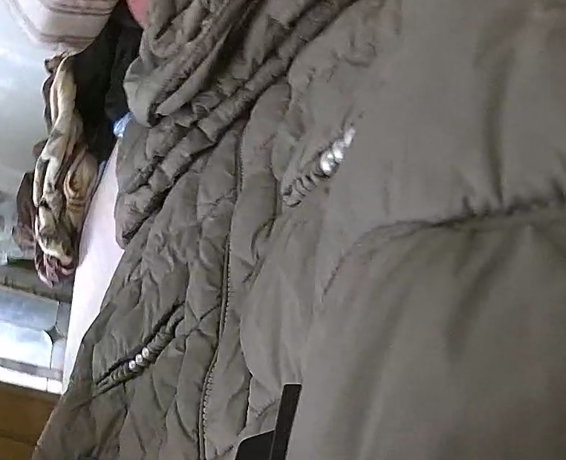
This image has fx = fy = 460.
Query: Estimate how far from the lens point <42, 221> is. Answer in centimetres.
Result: Maybe 98.1 centimetres.
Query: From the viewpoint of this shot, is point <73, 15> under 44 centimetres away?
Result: no
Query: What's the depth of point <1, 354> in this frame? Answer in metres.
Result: Looks like 1.098 metres.
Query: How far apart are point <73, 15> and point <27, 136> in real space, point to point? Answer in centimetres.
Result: Close to 63.7 centimetres.
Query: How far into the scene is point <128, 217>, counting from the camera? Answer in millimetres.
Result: The depth is 430 millimetres.
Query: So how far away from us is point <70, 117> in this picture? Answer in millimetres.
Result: About 934 millimetres from the camera.
